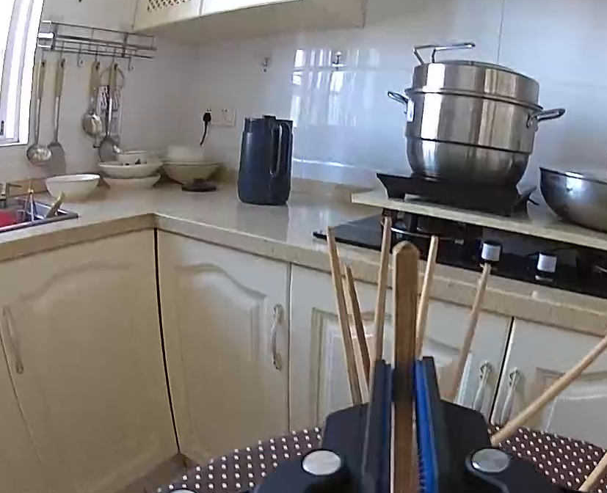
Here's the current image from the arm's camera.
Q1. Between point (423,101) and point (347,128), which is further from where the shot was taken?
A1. point (347,128)

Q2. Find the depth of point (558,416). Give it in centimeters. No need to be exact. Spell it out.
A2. fifty-nine centimetres

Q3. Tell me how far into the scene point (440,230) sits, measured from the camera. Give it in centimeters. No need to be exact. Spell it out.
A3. eighty-three centimetres

